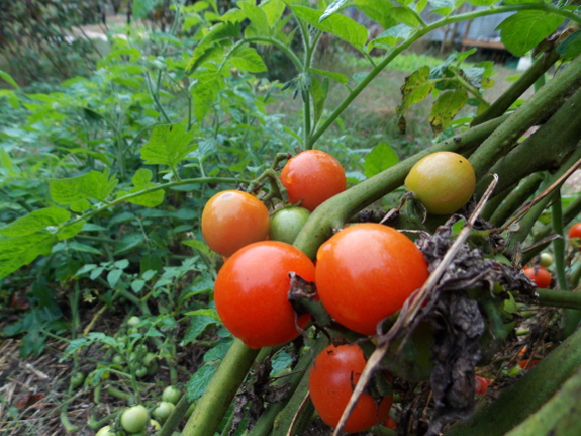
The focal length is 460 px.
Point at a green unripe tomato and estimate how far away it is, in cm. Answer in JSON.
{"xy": [442, 182], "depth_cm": 15.7}
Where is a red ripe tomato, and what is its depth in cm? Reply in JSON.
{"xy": [368, 274], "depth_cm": 12.1}
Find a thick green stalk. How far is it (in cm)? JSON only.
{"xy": [377, 189], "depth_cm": 16.6}
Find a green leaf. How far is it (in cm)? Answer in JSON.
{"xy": [334, 25], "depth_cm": 20.9}
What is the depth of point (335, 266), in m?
0.123
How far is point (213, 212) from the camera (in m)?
0.165
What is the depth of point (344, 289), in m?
0.121
